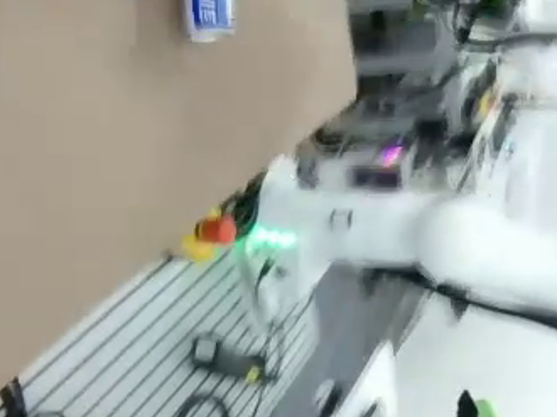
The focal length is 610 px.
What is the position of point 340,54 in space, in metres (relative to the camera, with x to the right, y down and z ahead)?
(0.101, -0.254, 0.987)

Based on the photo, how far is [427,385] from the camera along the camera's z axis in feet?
11.97

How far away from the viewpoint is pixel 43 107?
1.556 ft

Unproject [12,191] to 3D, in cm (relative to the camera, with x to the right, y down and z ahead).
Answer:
(-20.8, -1.6, 45.0)

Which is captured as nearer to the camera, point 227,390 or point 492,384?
point 227,390

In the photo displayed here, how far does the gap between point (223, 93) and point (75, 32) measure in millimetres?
234

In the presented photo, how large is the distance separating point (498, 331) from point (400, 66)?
219.3cm

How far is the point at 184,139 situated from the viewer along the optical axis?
2.114 feet

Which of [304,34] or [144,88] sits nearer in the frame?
[144,88]

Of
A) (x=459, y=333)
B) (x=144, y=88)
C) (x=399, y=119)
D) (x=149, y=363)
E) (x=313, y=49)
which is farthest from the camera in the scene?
(x=459, y=333)

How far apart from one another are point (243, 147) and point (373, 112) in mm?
2237

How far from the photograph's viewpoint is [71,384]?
67.5 cm

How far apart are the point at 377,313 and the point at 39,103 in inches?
143.78

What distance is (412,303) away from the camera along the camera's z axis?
4.24 metres

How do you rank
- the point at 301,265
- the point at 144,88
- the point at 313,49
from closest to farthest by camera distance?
the point at 144,88
the point at 313,49
the point at 301,265

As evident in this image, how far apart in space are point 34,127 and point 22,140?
0.02 m

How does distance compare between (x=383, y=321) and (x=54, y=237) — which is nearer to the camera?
(x=54, y=237)

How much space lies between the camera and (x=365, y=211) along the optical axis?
92.8 centimetres

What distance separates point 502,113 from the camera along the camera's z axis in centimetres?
294.9

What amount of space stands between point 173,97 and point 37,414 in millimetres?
381

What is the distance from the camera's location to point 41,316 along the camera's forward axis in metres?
0.47

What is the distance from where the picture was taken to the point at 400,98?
2855 mm

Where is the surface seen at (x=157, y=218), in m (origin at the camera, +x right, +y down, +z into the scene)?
(-0.121, 0.009, 0.606)
